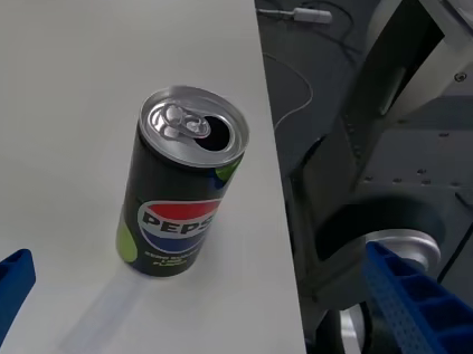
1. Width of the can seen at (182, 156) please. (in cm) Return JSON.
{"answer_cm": 4.6}
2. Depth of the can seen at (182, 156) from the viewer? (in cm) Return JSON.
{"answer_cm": 18.8}
